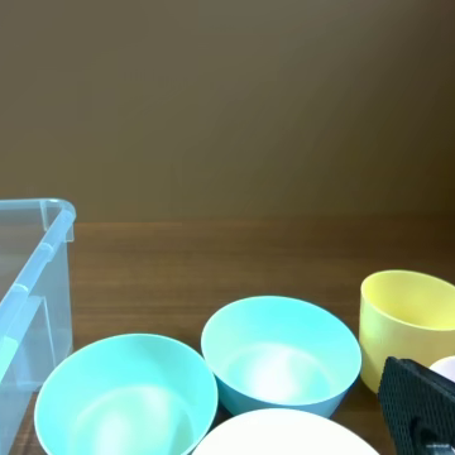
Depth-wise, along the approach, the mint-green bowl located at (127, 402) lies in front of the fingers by 160 mm.
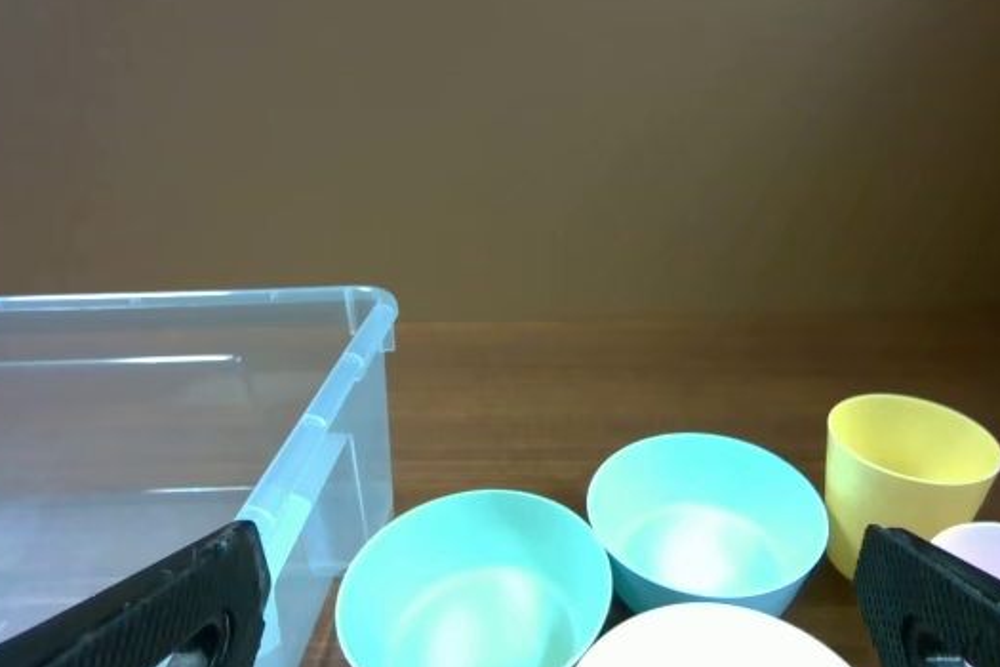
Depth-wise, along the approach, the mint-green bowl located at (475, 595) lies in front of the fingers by 158 mm.
